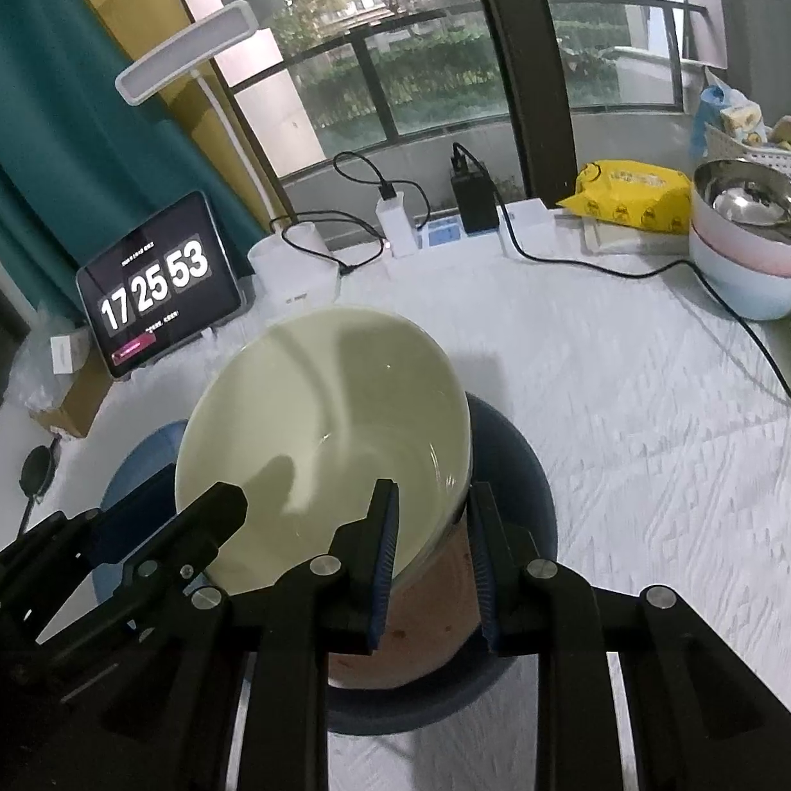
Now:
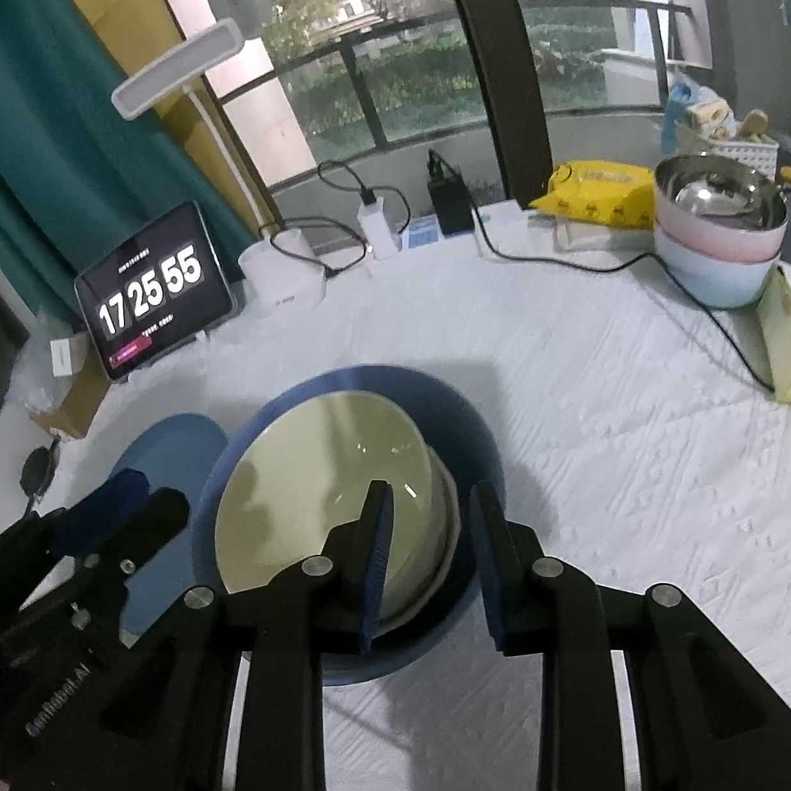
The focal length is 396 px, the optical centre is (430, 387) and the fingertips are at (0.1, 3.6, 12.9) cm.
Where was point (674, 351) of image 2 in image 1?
[709, 365]
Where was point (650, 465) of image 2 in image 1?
[686, 487]
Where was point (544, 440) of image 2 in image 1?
[578, 459]
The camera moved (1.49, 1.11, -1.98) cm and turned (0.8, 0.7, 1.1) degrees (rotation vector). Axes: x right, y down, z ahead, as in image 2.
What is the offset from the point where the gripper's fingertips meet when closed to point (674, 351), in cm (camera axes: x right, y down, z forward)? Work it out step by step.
Match in image 1: (709, 365)
Lens distortion: too large to triangulate
Depth by eye: about 26.2 cm
Right of the camera: about 18.8 cm
Down from the camera: about -2.8 cm
From the fingertips = (right, down, depth) - fingertips = (18.8, -2.8, 26.2) - (0.1, 3.6, 12.9) = (18.7, -6.4, 13.3) cm
Would the fingertips close on that exact spot? no
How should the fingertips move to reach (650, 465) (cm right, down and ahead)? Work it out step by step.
Match in image 1: (686, 487)
Lens distortion: too large to triangulate
Depth by eye: about 21.6 cm
Right of the camera: about 13.7 cm
Down from the camera: about 4.8 cm
From the fingertips = (right, down, depth) - fingertips = (13.7, 4.8, 21.6) - (0.1, 3.6, 12.9) = (13.6, 1.2, 8.7) cm
Would the fingertips close on that exact spot? no
